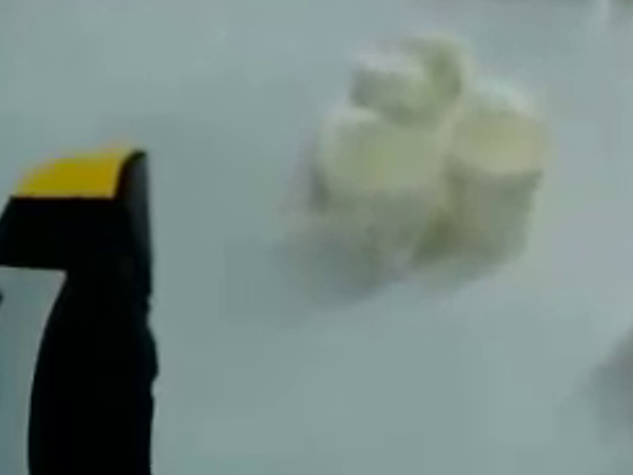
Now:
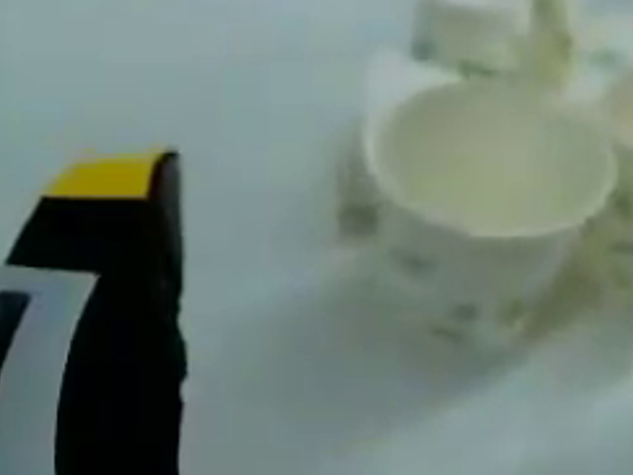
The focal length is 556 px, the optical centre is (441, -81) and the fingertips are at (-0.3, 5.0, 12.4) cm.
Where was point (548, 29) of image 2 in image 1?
[444, 85]
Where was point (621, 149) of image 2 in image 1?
[493, 173]
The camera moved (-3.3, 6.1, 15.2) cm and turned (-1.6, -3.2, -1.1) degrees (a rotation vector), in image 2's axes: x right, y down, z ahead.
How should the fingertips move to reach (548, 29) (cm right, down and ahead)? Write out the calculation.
Same point in image 1: (444, 85)
Lens distortion: small
Without the rotation = (444, 85) rotated by (1.6, 3.2, 1.1) degrees = (472, 69)
Disparity in x = 472 − 548 = -76 px
Pixels from centre = 472 − 441 = 31 px
Depth = (focal length × move right − pixels from centre × move ahead) / disparity = (556 × (-3.3) − 31 × 15.2) / (-76) = (-1834.8 − 471.2) / (-76) = -2306 / (-76) = 30.3 cm
Right of the camera ≈ 6.0 cm
Down from the camera ≈ 6.2 cm
Offset = (right, down, depth) − fingertips = (6.0, 6.2, 30.3) − (-0.3, 5.0, 12.4) = (6.3, 1.2, 17.9) cm
Between the fingers? no
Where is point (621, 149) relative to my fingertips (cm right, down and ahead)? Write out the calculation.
Same point in image 1: (493, 173)
Lens distortion: too large to triangulate
Depth ≈ 15.2 cm
Right of the camera ≈ 5.4 cm
Down from the camera ≈ 7.0 cm
Offset = (right, down, depth) − fingertips = (5.4, 7.0, 15.2) − (-0.3, 5.0, 12.4) = (5.7, 2.0, 2.8) cm
Between the fingers? no
